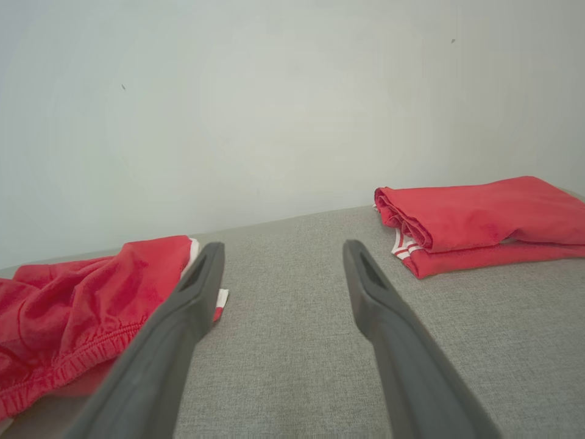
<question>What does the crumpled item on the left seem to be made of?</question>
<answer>Fabric</answer>
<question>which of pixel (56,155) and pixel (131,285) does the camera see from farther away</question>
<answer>pixel (56,155)</answer>
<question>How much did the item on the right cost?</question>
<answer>Can't tell from the photo</answer>
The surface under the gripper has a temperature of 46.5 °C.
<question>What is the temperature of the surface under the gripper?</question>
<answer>46.5 °C</answer>
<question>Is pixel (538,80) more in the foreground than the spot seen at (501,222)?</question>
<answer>nope</answer>
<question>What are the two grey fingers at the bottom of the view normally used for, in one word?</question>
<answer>Gripping</answer>
